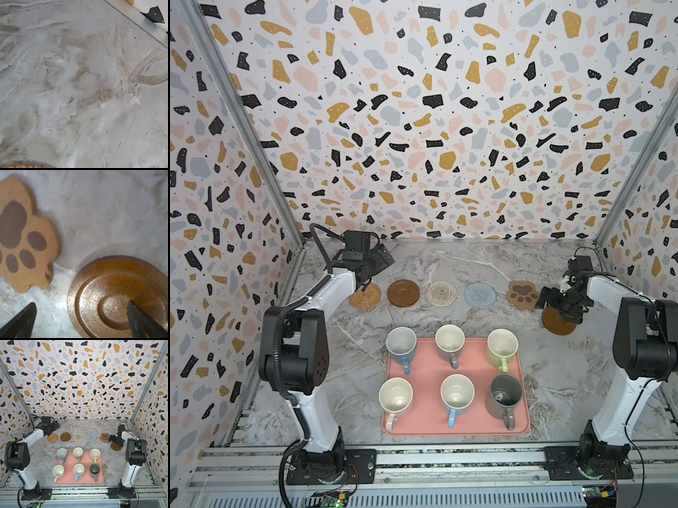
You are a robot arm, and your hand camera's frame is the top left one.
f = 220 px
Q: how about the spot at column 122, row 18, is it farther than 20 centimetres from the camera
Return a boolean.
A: true
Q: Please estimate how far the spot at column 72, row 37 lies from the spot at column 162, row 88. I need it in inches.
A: 4.8 inches
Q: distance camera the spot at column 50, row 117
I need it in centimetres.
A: Estimated at 23.2 centimetres.
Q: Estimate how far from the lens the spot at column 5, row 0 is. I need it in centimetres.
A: Somewhere near 27.2 centimetres.
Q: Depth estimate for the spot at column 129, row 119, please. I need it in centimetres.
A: The spot at column 129, row 119 sits about 24.6 centimetres away.
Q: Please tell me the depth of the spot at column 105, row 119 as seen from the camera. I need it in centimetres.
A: Estimated at 24.1 centimetres.
